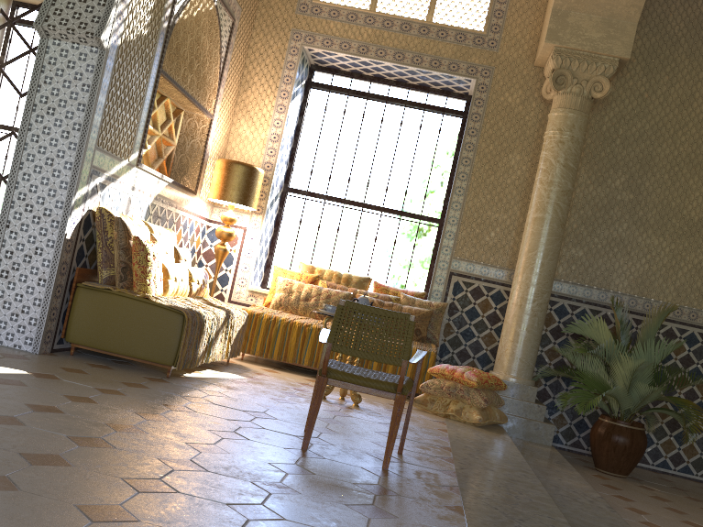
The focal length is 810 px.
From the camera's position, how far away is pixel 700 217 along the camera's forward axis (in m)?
12.4

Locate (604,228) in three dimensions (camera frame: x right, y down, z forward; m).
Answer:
(3.89, -0.53, 12.49)

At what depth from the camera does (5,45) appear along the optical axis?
14.2 metres

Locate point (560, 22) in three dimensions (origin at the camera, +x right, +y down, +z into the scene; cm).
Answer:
(296, -342, 1162)

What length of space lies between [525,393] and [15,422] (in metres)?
7.90

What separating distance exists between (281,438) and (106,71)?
425 centimetres

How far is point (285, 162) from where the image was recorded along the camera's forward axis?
13.7m

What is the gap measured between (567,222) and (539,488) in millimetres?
6513

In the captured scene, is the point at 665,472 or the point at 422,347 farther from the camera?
the point at 665,472

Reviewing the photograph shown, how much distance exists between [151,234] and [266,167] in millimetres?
3973

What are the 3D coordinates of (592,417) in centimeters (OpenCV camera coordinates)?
(368, 235, 1234)

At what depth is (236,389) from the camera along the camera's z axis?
8669mm

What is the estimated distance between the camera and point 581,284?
1247 cm

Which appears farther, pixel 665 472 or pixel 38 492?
pixel 665 472

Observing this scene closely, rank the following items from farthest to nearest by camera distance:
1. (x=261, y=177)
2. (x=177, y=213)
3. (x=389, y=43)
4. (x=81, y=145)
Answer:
(x=389, y=43)
(x=261, y=177)
(x=177, y=213)
(x=81, y=145)

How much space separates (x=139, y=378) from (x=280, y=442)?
2.24 metres

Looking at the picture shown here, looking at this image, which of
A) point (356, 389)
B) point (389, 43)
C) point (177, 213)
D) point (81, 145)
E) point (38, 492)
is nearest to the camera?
point (38, 492)

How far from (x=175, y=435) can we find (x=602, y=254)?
8.55 m

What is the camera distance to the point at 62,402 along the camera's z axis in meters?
6.03

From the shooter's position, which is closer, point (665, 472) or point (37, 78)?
point (37, 78)

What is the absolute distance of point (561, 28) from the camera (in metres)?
11.6

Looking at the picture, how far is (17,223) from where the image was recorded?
26.5ft

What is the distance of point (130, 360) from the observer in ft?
29.6
